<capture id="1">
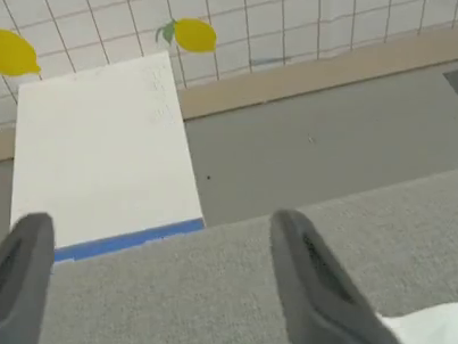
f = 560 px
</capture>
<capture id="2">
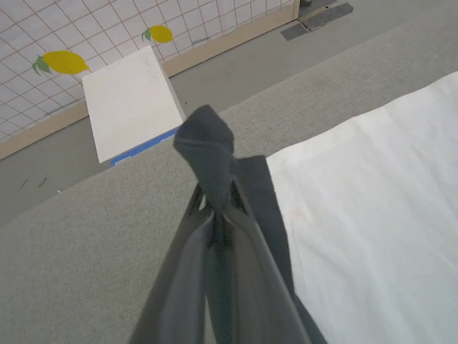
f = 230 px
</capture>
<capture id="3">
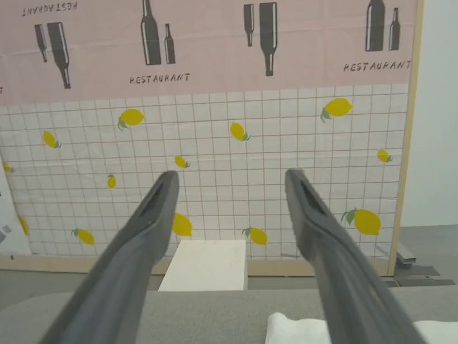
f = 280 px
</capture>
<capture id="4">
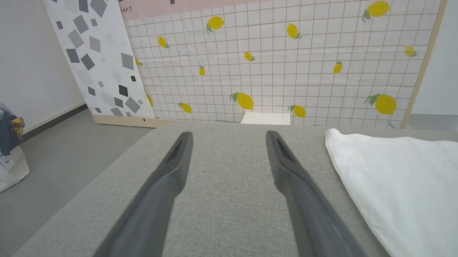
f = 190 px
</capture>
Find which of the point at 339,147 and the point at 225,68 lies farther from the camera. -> the point at 225,68
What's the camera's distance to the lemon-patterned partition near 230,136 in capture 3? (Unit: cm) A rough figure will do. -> 82 cm
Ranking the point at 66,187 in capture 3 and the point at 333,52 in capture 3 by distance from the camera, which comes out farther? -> the point at 66,187 in capture 3
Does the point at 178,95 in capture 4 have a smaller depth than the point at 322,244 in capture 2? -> nope
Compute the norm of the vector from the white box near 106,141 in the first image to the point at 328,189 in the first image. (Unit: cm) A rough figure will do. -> 32 cm
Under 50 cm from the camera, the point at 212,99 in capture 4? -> nope
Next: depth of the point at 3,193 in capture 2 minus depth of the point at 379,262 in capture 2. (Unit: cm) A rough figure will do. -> 52 cm
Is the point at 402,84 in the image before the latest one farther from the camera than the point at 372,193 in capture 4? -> yep
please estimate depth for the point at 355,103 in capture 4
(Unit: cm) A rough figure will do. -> 82 cm
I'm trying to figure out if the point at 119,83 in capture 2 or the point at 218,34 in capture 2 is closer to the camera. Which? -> the point at 119,83 in capture 2
